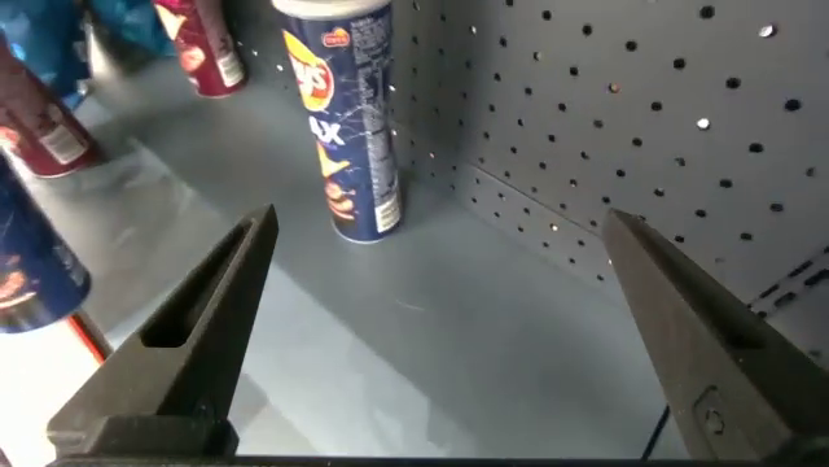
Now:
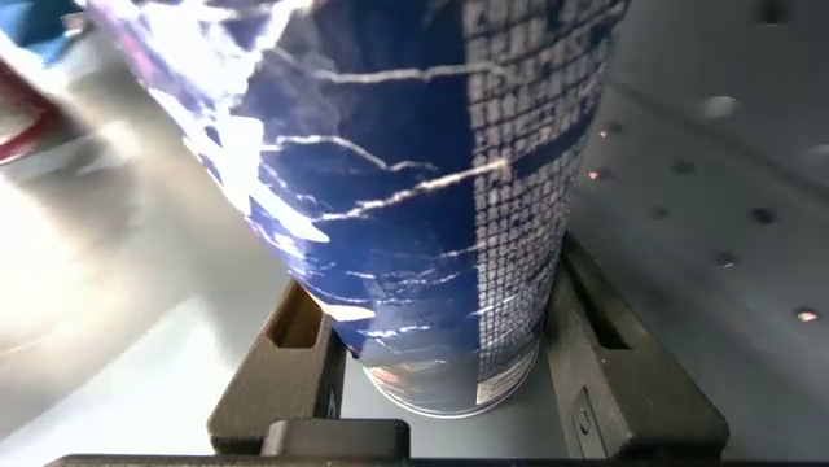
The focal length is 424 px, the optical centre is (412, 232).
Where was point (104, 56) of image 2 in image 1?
[112, 111]
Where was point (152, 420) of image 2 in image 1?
hidden
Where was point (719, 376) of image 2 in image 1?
[455, 231]
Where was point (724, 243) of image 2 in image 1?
[452, 184]
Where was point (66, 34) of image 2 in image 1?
[77, 96]
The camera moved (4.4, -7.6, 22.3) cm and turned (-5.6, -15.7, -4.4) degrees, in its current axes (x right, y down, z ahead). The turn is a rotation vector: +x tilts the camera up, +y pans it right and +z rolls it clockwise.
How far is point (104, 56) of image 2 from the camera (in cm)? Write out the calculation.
Match in image 1: (112, 111)
Lens distortion: small
Corrected for the turn = (112, 111) rotated by (5.6, 15.7, 4.4) degrees = (265, 68)
Shift in x = 265 - 104 = 161 px
Pixels from centre = 265 - 412 = -147 px
Depth = (focal length · move right - pixels from centre · move ahead) / shift = (424 · 4.4 - (-147) · 22.3) / 161 = (1865.6 - (-3278.1)) / 161 = 5143.7 / 161 = 31.9 cm
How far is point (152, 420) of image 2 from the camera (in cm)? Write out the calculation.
Match in image 1: hidden, so can't triangulate
Depth by eye ≈ 16.5 cm
